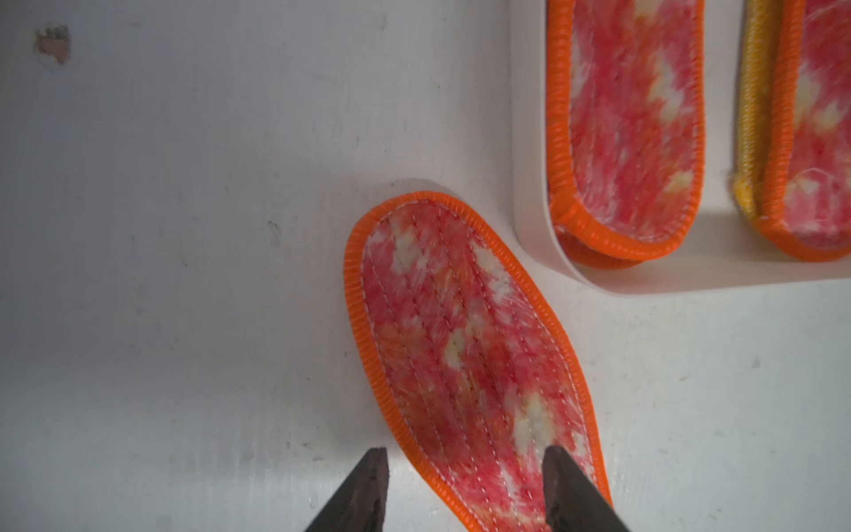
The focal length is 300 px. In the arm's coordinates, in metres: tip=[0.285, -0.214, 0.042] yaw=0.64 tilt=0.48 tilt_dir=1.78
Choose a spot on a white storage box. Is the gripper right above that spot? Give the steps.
White storage box: pixel (722, 257)
Going straight down, the gripper lands at: (436, 420)
Error right in the image ~ 0.139 m
Error up in the image ~ 0.058 m
Image right, in the arm's axes = (cos(yaw), sin(yaw)) = (cos(0.64), sin(0.64)) = (0.802, 0.597)
Image up, in the arm's axes = (-sin(yaw), cos(yaw)) = (-0.597, 0.802)
Move = error right * image right + error up * image up = 0.139 * (0.802, 0.597) + 0.058 * (-0.597, 0.802) = (0.077, 0.129) m
New position = tip + move = (0.285, -0.214) + (0.077, 0.129) = (0.362, -0.085) m
Length of the move = sqrt(0.077**2 + 0.129**2) = 0.150 m
Lined up (within 0.02 m)? 0.150 >= 0.02, so no
